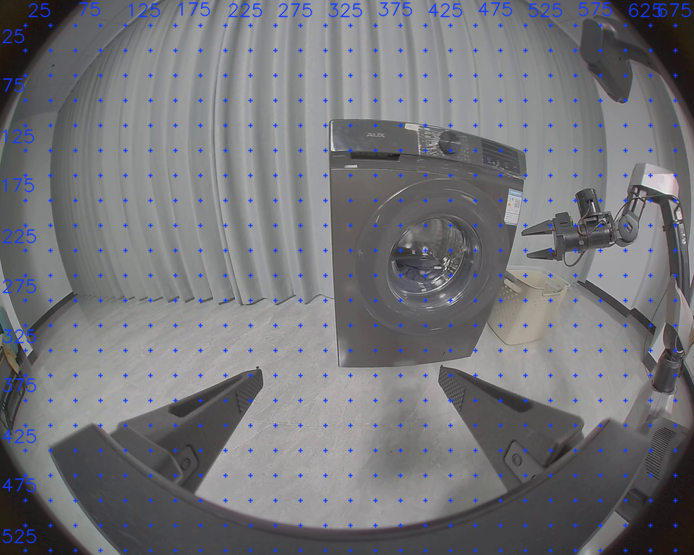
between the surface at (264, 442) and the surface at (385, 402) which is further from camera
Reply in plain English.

The surface at (385, 402), it's more distant.

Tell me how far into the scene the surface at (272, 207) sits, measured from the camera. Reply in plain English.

About 37.7 inches.

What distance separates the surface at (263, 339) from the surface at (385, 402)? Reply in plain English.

My estimate is 25.7 inches.

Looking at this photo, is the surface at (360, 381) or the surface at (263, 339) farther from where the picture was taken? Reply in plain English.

The surface at (263, 339), I'd say.

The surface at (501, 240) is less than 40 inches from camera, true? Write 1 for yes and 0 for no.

1

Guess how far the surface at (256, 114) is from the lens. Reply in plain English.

Its depth is about 27.6 inches.

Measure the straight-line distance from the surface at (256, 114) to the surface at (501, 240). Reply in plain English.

That's roughly 47.0 inches.

